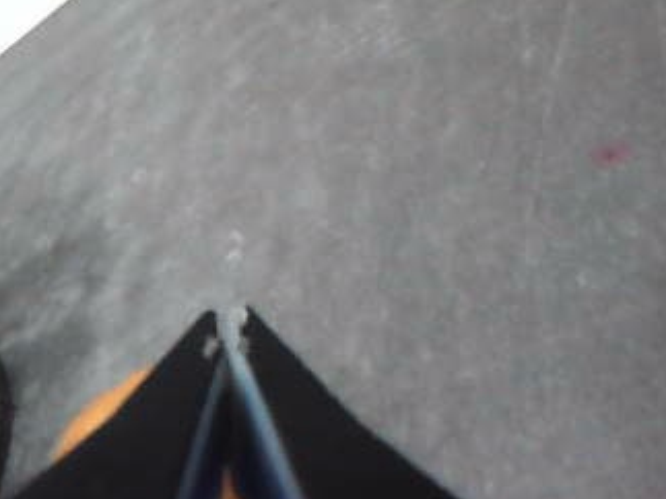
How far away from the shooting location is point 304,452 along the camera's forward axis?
9.1 centimetres

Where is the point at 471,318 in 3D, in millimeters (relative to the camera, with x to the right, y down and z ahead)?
(40, 20, 283)

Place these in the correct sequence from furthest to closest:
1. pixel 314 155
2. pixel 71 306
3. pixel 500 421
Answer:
pixel 71 306, pixel 314 155, pixel 500 421

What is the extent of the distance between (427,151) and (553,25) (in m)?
0.06

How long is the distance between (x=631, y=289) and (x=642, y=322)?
0.01 m

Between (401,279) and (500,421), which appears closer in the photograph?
(500,421)

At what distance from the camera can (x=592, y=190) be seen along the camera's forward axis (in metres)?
0.28

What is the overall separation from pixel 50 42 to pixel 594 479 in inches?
25.31

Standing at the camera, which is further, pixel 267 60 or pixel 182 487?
pixel 267 60

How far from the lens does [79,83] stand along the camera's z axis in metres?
0.64

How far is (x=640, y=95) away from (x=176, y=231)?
0.701 feet

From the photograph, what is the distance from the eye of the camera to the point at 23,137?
647 millimetres

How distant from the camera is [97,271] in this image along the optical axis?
1.475ft

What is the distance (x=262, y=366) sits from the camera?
11.1 centimetres

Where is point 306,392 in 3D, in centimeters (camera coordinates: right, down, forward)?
(-0.3, 1.6, 10.4)

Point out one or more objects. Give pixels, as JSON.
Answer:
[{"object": "potato", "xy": [97, 413]}]

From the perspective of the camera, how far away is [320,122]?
1.313 ft

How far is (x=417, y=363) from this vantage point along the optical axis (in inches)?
11.23
